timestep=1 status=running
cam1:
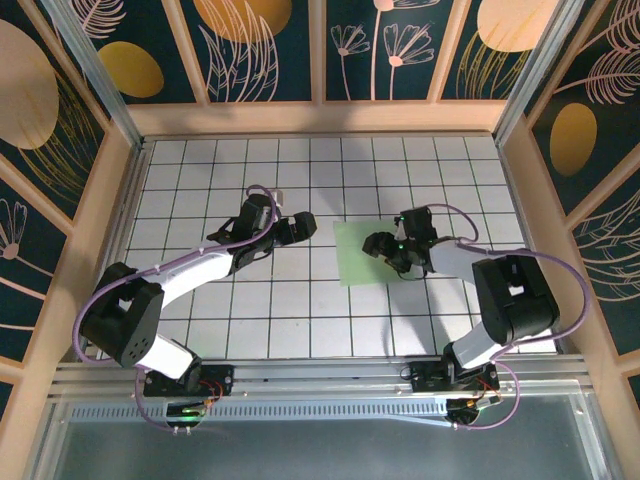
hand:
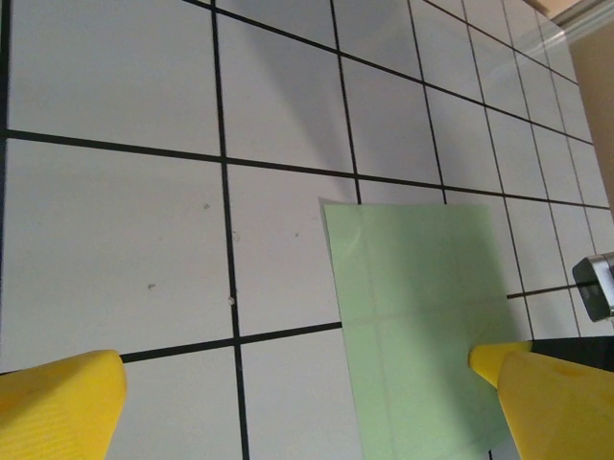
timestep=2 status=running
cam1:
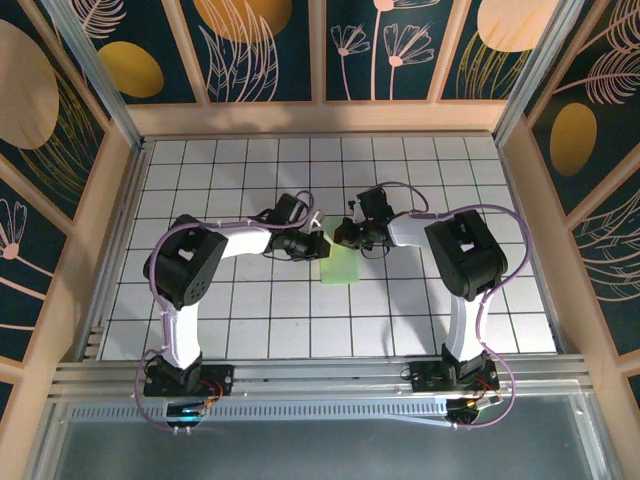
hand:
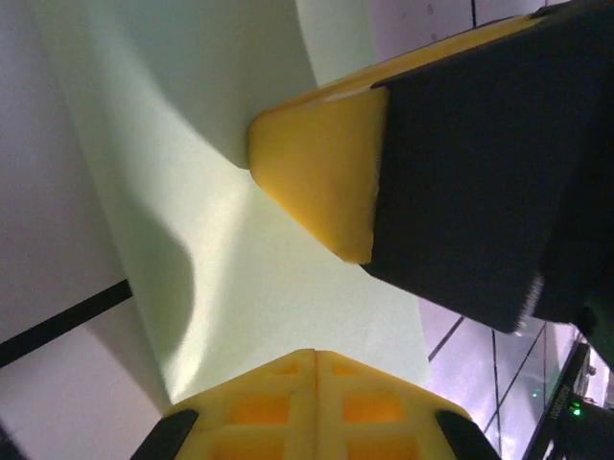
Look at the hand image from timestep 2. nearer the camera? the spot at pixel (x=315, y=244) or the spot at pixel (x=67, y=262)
spot at pixel (x=67, y=262)

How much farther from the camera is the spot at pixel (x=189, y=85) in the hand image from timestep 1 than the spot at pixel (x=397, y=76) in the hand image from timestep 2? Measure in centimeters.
15.2

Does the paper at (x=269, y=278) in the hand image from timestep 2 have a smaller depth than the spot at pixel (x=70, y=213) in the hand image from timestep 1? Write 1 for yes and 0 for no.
1

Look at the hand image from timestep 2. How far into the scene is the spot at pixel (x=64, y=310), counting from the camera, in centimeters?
7.0

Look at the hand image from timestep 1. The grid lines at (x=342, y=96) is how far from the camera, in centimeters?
28.1

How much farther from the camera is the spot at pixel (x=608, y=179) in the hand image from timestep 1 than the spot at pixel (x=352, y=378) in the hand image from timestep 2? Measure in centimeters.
50.7

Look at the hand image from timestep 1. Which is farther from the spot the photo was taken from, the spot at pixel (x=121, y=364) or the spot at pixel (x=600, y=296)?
spot at pixel (x=600, y=296)

